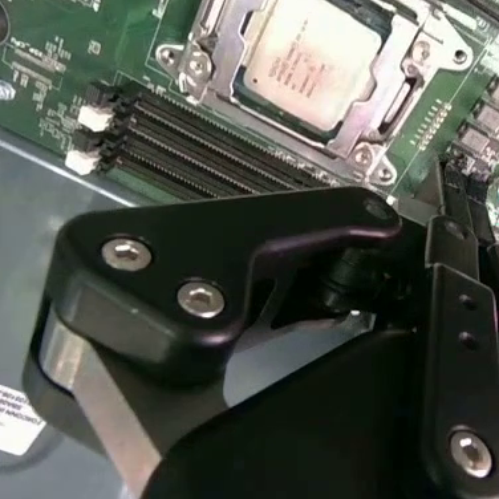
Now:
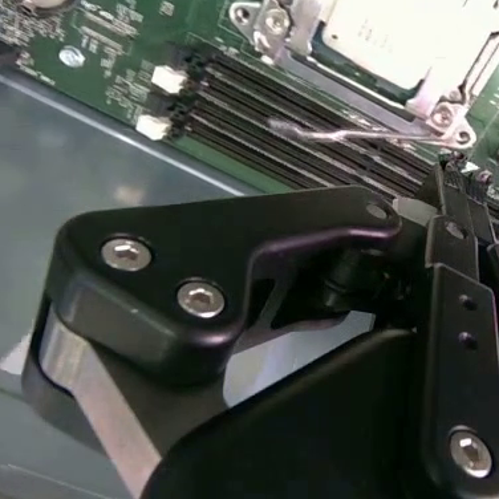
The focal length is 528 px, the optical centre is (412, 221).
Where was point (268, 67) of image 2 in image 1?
[195, 105]
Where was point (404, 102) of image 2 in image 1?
[325, 142]
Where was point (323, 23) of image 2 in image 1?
[243, 67]
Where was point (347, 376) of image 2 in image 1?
on the gripper
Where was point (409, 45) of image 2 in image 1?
[327, 90]
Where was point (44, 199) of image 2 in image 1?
out of view
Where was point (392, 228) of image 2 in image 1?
on the gripper
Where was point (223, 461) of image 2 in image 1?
on the gripper
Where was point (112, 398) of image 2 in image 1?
on the gripper
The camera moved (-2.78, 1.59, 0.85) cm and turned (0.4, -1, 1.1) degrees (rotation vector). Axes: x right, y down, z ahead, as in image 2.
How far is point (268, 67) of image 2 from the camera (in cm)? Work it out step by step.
Same point in image 1: (195, 105)
Lens distortion: small
Corrected for the turn = (195, 105) rotated by (-0.4, 1, -1.1) degrees = (204, 114)
Disparity in x = 204 - 268 = -64 px
Pixels from centre = 204 - 412 = -208 px
Depth = (focal length * move right - pixels from centre * move ahead) / disparity = (528 * (-2.78) - (-208) * 0.85) / (-64) = (-1467.84 - (-176.8)) / (-64) = -1291.04 / (-64) = 20.2 cm
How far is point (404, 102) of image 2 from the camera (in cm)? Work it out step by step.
Same point in image 1: (325, 142)
Lens distortion: small
Corrected for the turn = (325, 142) rotated by (-0.4, 1, -1.1) degrees = (333, 148)
Disparity in x = 333 - 404 = -71 px
Pixels from centre = 333 - 412 = -79 px
Depth = (focal length * move right - pixels from centre * move ahead) / disparity = (528 * (-2.78) - (-79) * 0.85) / (-71) = (-1467.84 - (-67.15)) / (-71) = -1400.69 / (-71) = 19.7 cm
